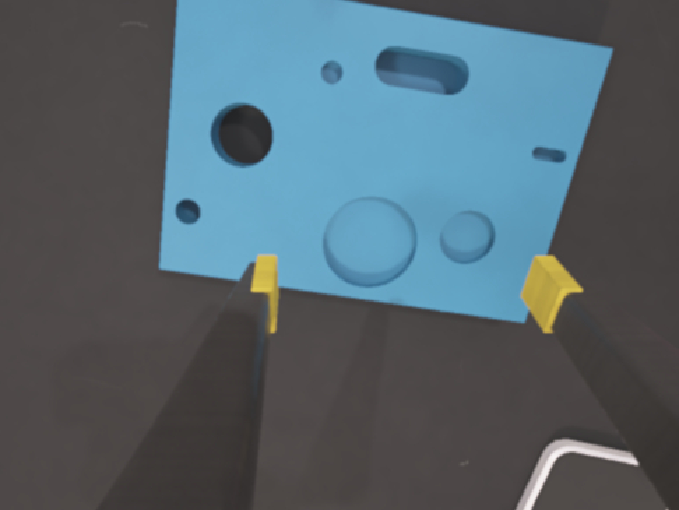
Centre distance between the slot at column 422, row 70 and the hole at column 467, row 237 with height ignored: 7.1 centimeters
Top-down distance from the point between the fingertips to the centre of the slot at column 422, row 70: 6.3 centimeters
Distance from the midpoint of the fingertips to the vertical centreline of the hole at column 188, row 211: 7.6 centimeters
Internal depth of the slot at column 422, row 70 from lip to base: 1.5 centimeters
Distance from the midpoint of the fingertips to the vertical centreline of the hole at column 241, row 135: 6.3 centimeters
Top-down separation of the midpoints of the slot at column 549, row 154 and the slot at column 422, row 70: 6.3 centimeters
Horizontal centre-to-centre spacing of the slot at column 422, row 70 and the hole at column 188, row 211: 11.0 centimeters
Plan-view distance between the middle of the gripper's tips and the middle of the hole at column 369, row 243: 1.0 centimeters
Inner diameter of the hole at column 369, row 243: 4.1 centimeters
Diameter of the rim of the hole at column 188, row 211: 1.1 centimeters
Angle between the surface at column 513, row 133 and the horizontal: 0°
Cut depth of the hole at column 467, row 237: 0.4 centimeters
